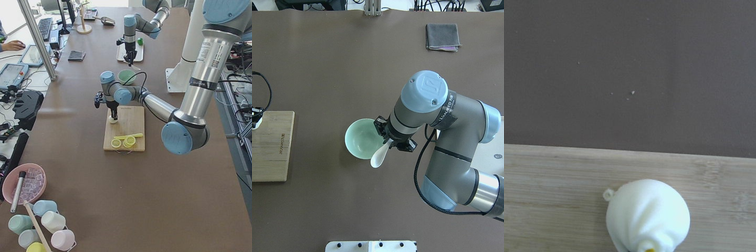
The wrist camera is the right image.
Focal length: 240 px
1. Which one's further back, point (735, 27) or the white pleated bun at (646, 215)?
point (735, 27)
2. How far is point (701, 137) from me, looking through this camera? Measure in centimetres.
about 17.7 centimetres
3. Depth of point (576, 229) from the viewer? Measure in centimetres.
about 17.1 centimetres
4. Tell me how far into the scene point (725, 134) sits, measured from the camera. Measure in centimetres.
about 17.6 centimetres
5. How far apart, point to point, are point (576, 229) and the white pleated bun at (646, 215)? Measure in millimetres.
about 62 millimetres
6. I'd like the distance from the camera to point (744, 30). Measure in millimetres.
about 169 millimetres
